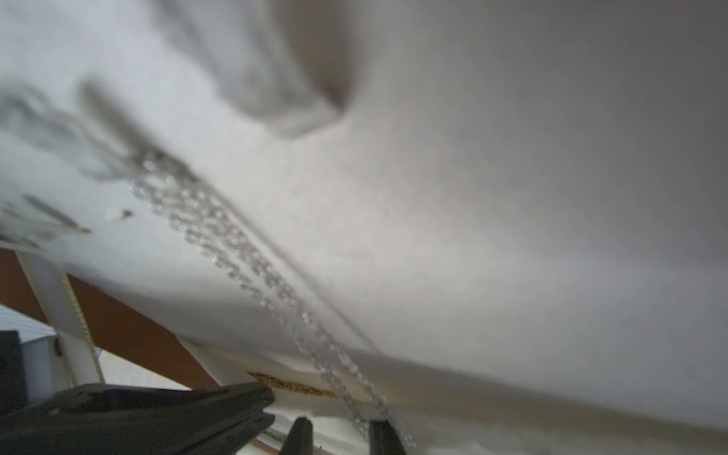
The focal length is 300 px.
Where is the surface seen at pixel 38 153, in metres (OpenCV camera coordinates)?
(-0.051, -0.011, 0.043)

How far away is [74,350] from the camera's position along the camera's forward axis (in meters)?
0.105

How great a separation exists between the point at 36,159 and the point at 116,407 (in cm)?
9.7

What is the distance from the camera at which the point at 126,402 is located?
0.334 ft

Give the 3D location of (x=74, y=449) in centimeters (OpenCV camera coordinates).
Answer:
(-7.0, 5.0, 6.4)

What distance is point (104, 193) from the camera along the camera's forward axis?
47mm

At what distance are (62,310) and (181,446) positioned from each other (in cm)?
6.9

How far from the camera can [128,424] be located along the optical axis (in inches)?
2.90

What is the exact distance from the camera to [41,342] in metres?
0.092

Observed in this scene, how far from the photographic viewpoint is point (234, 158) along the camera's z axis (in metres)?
0.037

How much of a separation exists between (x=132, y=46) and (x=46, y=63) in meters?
0.013

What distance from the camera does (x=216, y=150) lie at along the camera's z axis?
0.037 metres

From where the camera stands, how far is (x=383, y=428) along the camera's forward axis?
0.269 feet

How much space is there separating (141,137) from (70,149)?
0.049 ft

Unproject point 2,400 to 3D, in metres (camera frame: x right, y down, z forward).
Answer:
(-0.113, 0.050, 0.082)

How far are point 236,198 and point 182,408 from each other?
0.079 metres

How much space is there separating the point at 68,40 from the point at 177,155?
0.59 inches

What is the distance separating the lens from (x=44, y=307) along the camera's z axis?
9.7 centimetres
